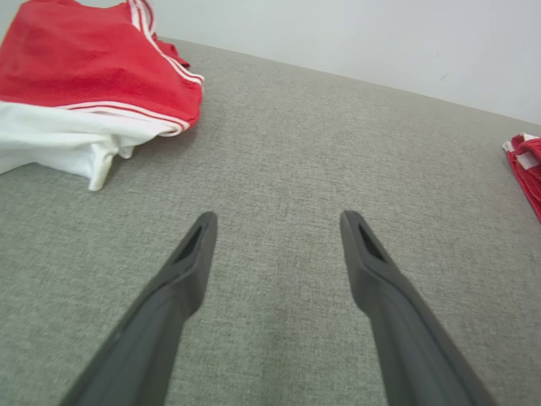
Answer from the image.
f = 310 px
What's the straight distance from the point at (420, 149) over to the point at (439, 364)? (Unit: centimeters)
approx. 24.4 centimeters
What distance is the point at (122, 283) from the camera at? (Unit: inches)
approx. 6.0 inches
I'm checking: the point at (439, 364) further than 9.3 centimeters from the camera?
no
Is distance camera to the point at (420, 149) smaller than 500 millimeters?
yes
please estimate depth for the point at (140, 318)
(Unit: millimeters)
approx. 67 millimeters
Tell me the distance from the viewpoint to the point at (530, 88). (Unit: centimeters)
approx. 57.4 centimeters
